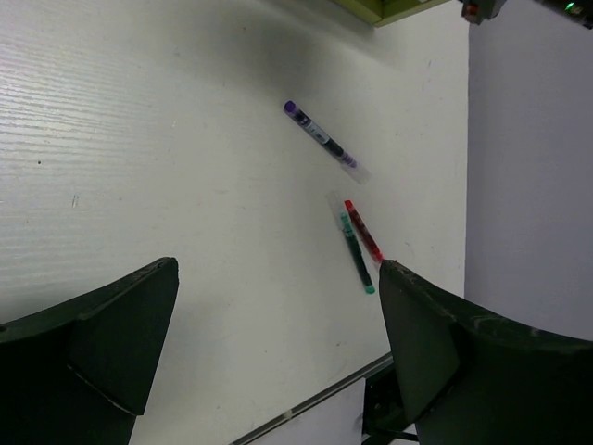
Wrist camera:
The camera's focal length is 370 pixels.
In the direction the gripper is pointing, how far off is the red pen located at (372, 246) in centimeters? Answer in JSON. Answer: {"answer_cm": 17.4}
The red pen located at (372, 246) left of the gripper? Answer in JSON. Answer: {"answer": false}
